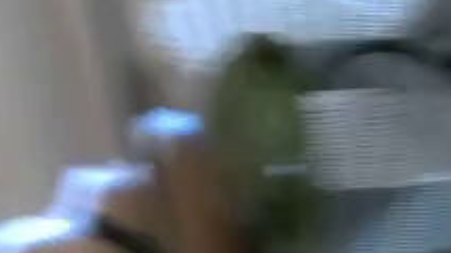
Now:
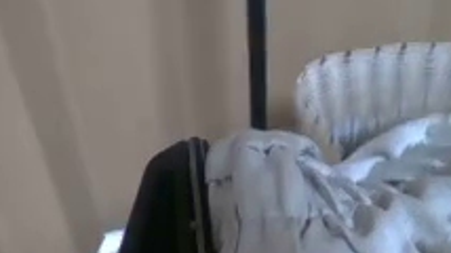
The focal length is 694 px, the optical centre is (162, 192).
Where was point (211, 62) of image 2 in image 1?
[58, 24]
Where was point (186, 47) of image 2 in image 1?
[29, 11]
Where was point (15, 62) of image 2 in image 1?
out of view
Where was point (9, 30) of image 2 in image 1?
out of view
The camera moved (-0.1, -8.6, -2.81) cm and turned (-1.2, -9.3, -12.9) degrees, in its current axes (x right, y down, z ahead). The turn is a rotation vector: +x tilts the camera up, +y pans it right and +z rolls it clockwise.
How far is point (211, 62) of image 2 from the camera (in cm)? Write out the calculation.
Match in image 1: (58, 24)
Lens distortion: small
Corrected for the turn = (58, 24) rotated by (1.2, 9.3, 12.9) degrees = (212, 3)
Shift in y = 3 - 62 = -59 px
Pixels from centre = 3 - 192 = -189 px
Depth = (focal length * move down - pixels from centre * move ahead) / shift = (694 * (-8.6) - (-189) * (-2.81)) / (-59) = (-5968.4 - 531.09) / (-59) = -6499.49 / (-59) = 110.2 cm
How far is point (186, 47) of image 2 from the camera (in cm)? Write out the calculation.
Match in image 1: (29, 11)
Lens distortion: small
Corrected for the turn = (29, 11) rotated by (1.2, 9.3, 12.9) degrees = (187, -15)
Shift in y = -15 - 47 = -62 px
Pixels from centre = -15 - 192 = -207 px
Depth = (focal length * move down - pixels from centre * move ahead) / shift = (694 * (-8.6) - (-207) * (-2.81)) / (-62) = (-5968.4 - 581.67) / (-62) = -6550.07 / (-62) = 105.6 cm
